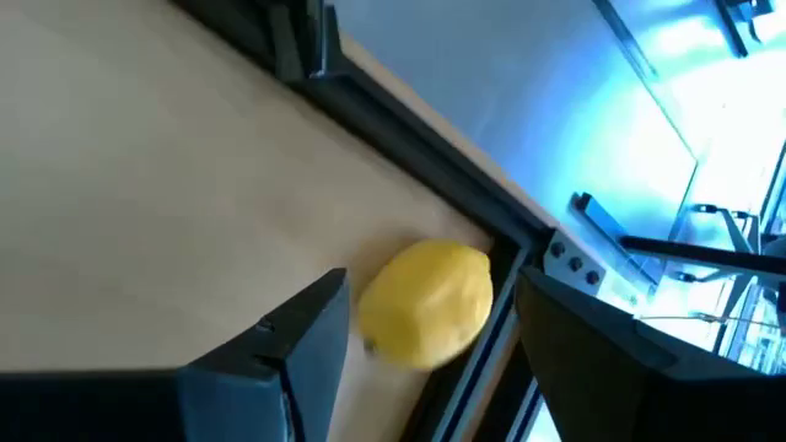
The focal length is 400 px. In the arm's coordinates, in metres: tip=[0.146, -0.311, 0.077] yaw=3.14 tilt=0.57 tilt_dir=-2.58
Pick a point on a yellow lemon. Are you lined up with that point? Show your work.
Yellow lemon: pixel (424, 301)
Spot straight below the gripper: (327, 248)
Error right in the image ≈ 0.033 m
Error up in the image ≈ -0.021 m
Image right, in the arm's axes = (cos(yaw), sin(yaw)) = (cos(3.14), sin(3.14)) = (-1.000, 0.002)
Image up, in the arm's axes = (-sin(yaw), cos(yaw)) = (-0.002, -1.000)
Move = error right · image right + error up · image up = 0.033 · (-1.000, 0.002) + (-0.021) · (-0.002, -1.000) = (-0.033, 0.021) m
Goal = tip + move = (0.146, -0.311) + (-0.033, 0.021) = (0.113, -0.290) m
Length of the move = √((-0.033)² + 0.021²) = 0.039 m
Lined up (within 0.02 m)? 0.039 ≥ 0.02, so no
